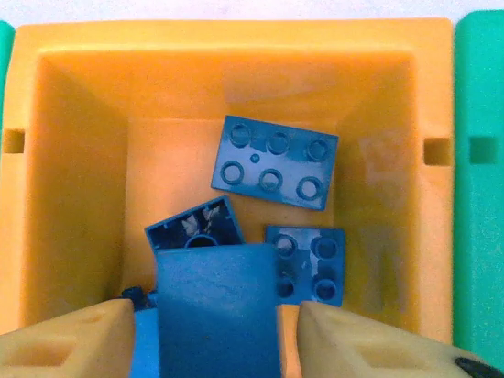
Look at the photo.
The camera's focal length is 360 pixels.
The photo shows the blue brick at (217,322), relative to the orange bin at (57,152), on the right.
Sliding the blue brick at (217,322) over to the orange bin at (57,152) would move it in the image in this vertical direction: up.
